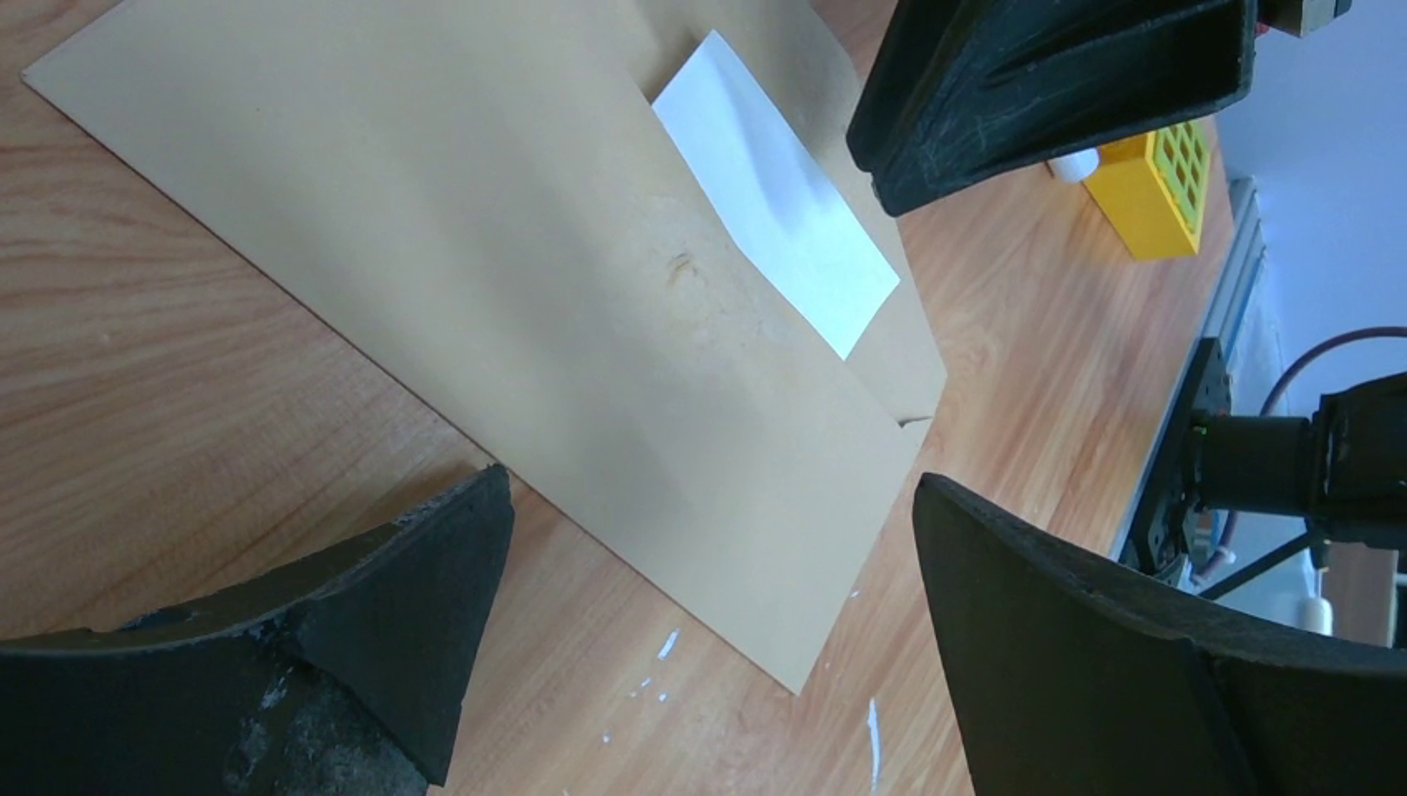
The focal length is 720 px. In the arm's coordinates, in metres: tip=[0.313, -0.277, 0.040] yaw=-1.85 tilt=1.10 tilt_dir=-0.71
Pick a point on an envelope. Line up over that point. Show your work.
Envelope: at (417, 150)
Where the gripper would land: (621, 480)
Gap right in the image ~ -0.053 m
Gap up in the image ~ 0.067 m
Image right, in the arm's axes = (cos(yaw), sin(yaw)) = (cos(-1.85), sin(-1.85)) = (-0.276, -0.961)
Image up, in the arm's axes = (-sin(yaw), cos(yaw)) = (0.961, -0.276)
Move = gap right * image right + gap up * image up = -0.053 * (-0.276, -0.961) + 0.067 * (0.961, -0.276) = (0.079, 0.032) m
Target = tip + move = (0.313, -0.277) + (0.079, 0.032) = (0.392, -0.245) m
Distance to move = sqrt(0.079**2 + 0.032**2) = 0.085 m
Lined up before the move (within 0.02 m)? 0.085 >= 0.02, so no
